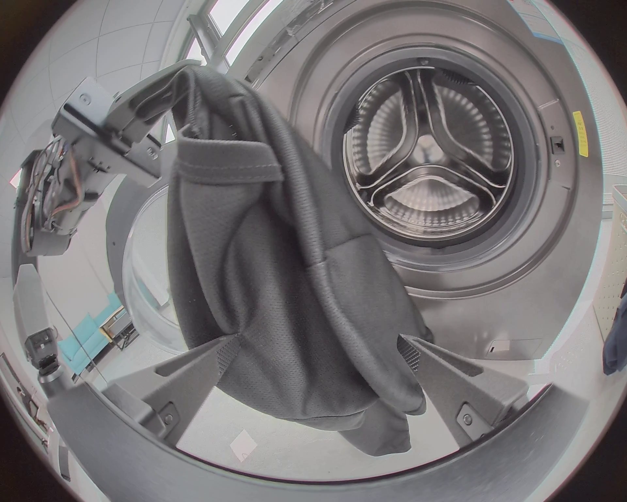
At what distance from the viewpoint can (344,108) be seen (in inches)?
8.09

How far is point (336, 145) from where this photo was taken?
26.0cm

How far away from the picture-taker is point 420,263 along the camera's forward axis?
0.856 ft

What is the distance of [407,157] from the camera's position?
15.65 inches

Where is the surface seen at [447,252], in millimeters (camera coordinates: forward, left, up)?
(237, -221, -3)

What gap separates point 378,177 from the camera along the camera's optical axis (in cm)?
49.6

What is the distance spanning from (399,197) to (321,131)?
375 millimetres

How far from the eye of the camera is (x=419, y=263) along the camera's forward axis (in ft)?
0.861

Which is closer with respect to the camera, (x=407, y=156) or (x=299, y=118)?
(x=299, y=118)

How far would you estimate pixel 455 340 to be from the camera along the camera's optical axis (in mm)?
281

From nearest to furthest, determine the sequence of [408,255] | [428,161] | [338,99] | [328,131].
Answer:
[338,99]
[328,131]
[408,255]
[428,161]

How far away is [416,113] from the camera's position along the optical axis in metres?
0.319

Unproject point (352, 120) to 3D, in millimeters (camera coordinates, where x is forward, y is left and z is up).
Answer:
(245, -67, 226)

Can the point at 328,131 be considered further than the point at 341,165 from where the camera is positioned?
No

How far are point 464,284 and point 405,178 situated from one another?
1.137 feet

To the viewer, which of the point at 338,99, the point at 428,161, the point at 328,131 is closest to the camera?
the point at 338,99

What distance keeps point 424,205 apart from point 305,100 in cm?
44.9

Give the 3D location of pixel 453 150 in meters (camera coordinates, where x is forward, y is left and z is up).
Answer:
(0.317, -0.356, 0.257)

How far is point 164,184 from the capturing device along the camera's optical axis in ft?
0.692

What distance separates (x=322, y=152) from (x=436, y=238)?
10.47 inches

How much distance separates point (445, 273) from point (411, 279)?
67mm

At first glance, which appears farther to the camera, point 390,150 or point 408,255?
point 390,150

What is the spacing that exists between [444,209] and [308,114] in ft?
1.520
